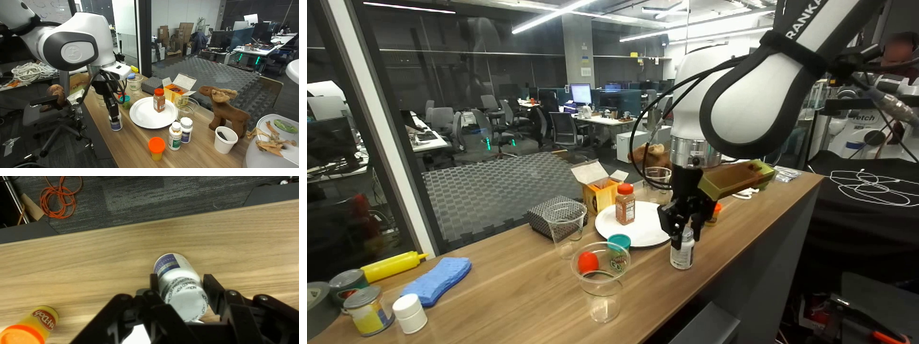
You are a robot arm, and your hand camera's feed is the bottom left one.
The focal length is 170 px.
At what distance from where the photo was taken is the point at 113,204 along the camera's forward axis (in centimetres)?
122.3

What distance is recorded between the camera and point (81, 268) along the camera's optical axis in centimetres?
22.5

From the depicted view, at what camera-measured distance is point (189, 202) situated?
1217 mm

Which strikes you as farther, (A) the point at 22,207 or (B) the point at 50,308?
(A) the point at 22,207

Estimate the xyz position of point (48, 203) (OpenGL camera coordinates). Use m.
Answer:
(-0.723, 0.411, -1.215)

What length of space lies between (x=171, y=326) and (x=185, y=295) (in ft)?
0.20

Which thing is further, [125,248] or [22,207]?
[22,207]

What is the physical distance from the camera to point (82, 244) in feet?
0.70

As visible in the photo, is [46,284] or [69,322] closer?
[46,284]

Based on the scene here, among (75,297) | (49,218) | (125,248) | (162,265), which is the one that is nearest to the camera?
(162,265)

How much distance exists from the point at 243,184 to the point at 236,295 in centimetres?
132.0

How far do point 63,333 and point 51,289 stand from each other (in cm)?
7.7

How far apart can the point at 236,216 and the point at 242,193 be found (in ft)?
3.95

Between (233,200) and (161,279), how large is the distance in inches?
50.09

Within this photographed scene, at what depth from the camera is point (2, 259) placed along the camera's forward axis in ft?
0.72

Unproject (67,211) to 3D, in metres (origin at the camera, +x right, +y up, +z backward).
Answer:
(-0.593, 0.358, -1.234)

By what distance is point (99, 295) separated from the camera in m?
0.24

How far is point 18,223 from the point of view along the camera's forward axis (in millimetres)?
1125

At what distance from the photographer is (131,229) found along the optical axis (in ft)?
0.68

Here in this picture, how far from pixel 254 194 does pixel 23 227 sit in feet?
4.88

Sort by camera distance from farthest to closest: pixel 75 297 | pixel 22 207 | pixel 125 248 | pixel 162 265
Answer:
pixel 22 207 → pixel 75 297 → pixel 125 248 → pixel 162 265

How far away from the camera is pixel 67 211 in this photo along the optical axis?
1236mm

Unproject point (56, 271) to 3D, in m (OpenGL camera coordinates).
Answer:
(-0.124, -0.013, -0.226)
